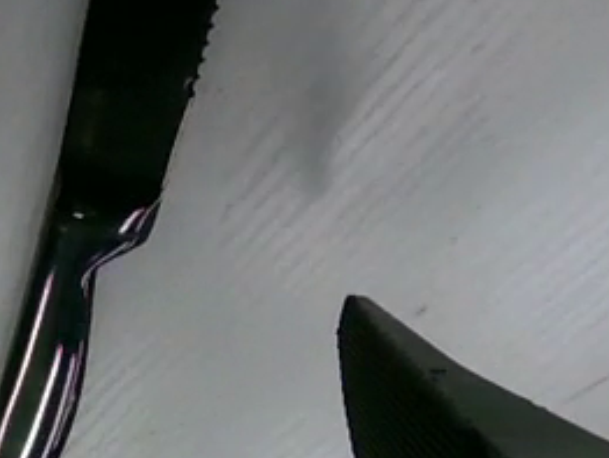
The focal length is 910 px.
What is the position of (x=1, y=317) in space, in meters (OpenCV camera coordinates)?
(-0.060, 0.017, 0.173)

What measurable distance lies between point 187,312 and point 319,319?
2.6 centimetres

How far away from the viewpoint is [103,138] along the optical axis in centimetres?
14.7

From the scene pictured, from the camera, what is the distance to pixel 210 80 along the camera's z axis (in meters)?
0.15

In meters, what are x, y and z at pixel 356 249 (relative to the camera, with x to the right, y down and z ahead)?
(0.009, 0.004, 0.171)

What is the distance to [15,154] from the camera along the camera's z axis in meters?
0.15

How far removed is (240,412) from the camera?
19.6cm

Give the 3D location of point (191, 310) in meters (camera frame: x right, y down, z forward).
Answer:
(-0.022, 0.016, 0.176)

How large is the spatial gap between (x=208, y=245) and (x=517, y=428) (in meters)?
0.08

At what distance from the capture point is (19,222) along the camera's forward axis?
6.26 inches

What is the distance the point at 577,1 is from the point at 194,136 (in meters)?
0.06

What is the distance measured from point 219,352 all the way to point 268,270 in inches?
0.93

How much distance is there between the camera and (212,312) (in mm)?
177

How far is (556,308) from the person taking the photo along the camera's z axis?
0.19 meters

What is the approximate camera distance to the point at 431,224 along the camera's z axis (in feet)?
0.56

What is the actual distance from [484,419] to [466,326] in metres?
0.09

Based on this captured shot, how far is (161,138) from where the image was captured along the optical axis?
14.8 centimetres

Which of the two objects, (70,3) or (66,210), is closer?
(70,3)

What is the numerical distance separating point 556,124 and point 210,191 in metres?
0.06
